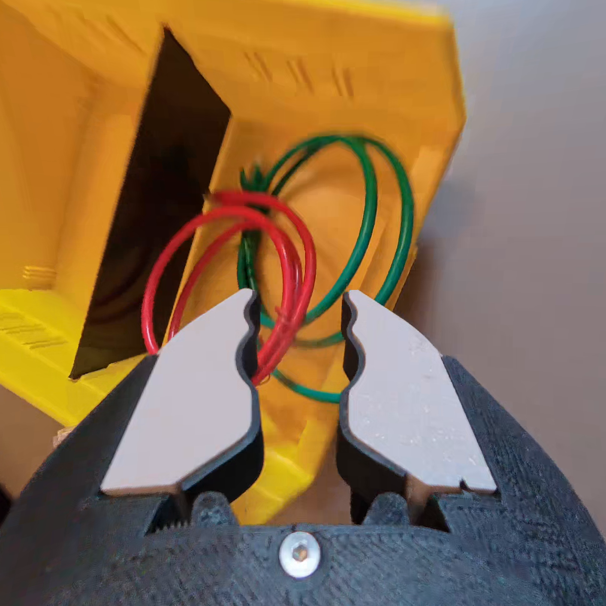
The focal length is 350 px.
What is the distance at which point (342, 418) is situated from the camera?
0.245 ft

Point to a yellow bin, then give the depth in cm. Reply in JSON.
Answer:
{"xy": [24, 129], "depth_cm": 25.4}

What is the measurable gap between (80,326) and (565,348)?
1.071ft

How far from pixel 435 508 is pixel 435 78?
15.0 cm

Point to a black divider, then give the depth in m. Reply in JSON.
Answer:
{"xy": [167, 182], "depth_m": 0.213}

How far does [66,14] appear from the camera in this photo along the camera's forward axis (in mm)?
206

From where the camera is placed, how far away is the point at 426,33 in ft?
0.396

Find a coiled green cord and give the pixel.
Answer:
(408,214)

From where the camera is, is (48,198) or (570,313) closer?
(570,313)

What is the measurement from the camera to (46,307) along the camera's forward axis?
0.898ft

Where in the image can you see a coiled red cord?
(305,263)

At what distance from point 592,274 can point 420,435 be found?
183 mm

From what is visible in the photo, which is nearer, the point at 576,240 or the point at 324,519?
the point at 576,240

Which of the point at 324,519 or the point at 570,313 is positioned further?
the point at 324,519

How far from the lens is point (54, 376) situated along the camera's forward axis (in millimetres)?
201

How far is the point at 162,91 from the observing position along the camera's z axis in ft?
0.615

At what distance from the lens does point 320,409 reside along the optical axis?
7.36 inches

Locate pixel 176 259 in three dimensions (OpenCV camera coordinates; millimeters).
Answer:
(-91, -30, 249)

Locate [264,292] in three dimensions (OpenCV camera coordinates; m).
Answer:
(-0.027, -0.006, 0.245)

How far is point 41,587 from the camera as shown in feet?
0.155

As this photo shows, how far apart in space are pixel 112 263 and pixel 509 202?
0.229 m
